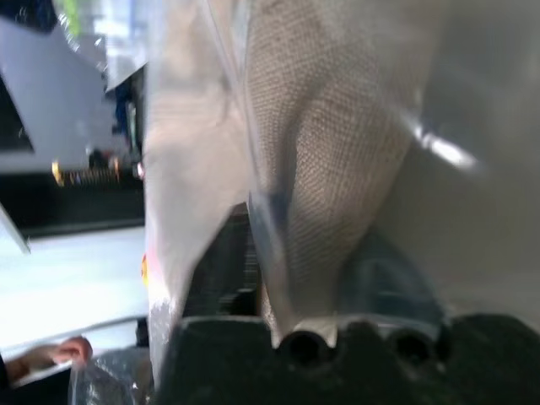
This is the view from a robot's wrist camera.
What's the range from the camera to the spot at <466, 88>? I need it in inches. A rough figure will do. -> roughly 3 inches
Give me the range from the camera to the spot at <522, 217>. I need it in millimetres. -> roughly 77 millimetres
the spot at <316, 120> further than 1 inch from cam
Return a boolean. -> true
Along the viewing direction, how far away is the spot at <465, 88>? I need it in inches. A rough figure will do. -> roughly 3 inches
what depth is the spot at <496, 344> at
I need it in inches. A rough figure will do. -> roughly 2 inches
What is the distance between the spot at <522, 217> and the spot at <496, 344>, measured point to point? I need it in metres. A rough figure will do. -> roughly 0.04 metres
